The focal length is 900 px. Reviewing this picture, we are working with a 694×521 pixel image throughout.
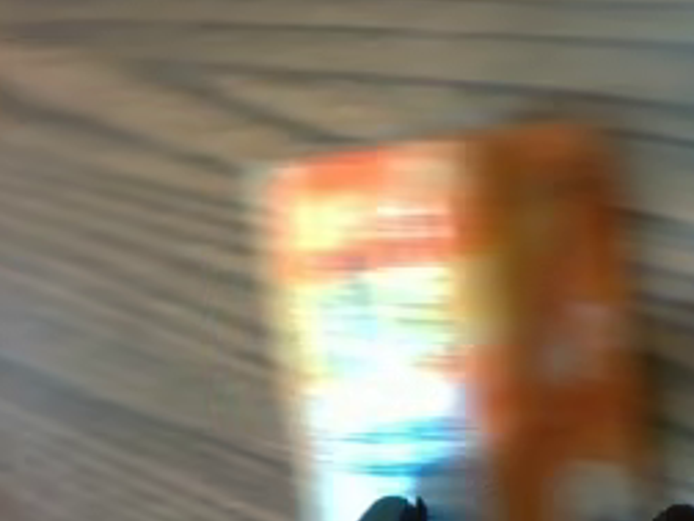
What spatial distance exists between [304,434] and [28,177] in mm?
84

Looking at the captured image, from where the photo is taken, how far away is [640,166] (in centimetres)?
13.1

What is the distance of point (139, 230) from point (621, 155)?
0.10 meters

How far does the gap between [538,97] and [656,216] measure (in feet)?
0.09

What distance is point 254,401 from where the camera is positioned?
18.5cm

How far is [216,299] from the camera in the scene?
0.18 meters

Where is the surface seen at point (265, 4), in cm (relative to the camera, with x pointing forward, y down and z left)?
(16.6, -4.6, 1.4)

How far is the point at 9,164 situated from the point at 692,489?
0.16 m

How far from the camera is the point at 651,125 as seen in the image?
0.423 ft

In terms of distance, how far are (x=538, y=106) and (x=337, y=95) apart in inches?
1.52

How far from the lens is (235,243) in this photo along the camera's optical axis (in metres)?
0.18

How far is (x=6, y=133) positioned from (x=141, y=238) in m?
0.04

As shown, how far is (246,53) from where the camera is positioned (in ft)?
0.56

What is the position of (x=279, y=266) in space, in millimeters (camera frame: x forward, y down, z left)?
(175, 1, 12)

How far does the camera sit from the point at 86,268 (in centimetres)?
20.5

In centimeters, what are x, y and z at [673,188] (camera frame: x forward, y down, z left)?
(12.9, -1.1, -4.9)

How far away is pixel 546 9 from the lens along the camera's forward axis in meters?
0.14

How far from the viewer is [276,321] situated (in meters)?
0.18
